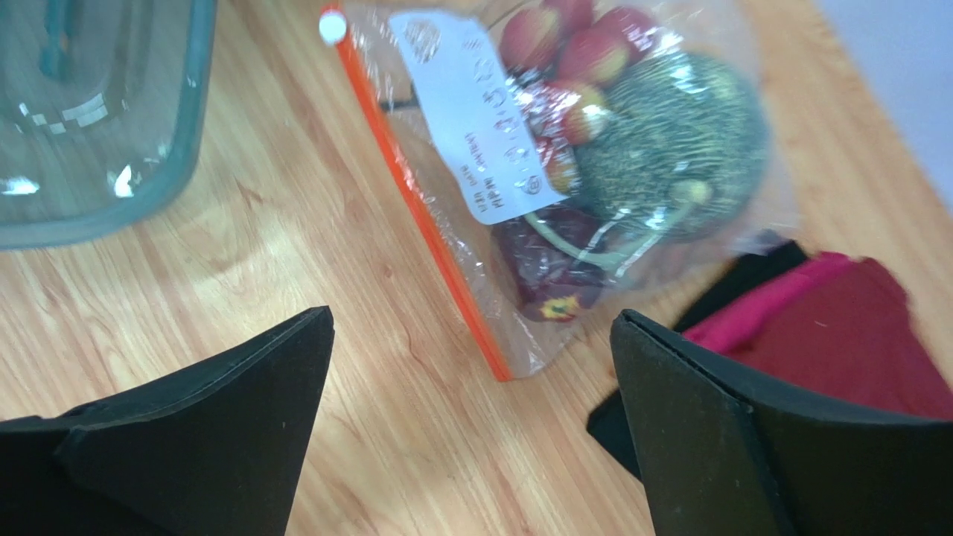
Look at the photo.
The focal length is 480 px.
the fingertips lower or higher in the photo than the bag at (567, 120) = lower
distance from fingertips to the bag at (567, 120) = 0.16 metres
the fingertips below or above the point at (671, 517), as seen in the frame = above
